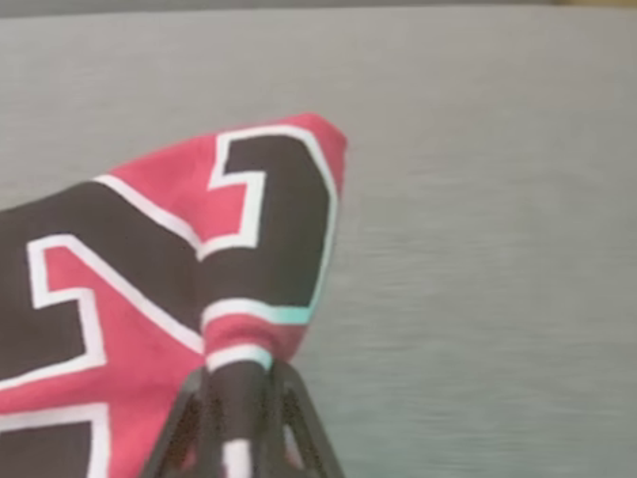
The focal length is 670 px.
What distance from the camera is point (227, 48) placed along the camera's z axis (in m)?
0.30

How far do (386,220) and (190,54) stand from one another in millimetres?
123

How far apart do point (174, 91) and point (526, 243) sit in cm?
14.3

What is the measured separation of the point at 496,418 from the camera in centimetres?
17.8

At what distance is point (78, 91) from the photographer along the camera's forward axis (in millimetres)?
265

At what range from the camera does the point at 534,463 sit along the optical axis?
17.1 centimetres

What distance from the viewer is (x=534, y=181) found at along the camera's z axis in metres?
0.25

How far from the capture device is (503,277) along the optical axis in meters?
0.21

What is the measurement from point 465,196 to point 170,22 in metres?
0.16

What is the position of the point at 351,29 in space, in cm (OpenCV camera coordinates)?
(1.3, -9.2, 31.6)

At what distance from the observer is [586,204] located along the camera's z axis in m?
0.24

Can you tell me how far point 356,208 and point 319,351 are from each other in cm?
5.9

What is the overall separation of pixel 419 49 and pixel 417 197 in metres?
0.10

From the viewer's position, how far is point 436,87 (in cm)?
28.5

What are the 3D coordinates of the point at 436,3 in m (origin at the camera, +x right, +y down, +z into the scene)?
(0.075, -0.153, 0.476)

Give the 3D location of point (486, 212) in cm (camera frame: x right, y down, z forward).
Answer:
(5.5, -0.8, 23.3)

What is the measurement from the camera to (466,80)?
292 mm
